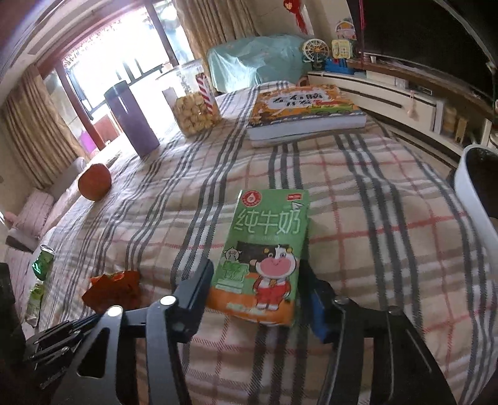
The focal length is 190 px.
the plaid cloth or the green milk carton in front	green milk carton
the red snack wrapper z-depth (centimeters)	11.6
camera depth of the purple tumbler (centimeters)	32.9
closest to lens, the thick book or the apple	thick book
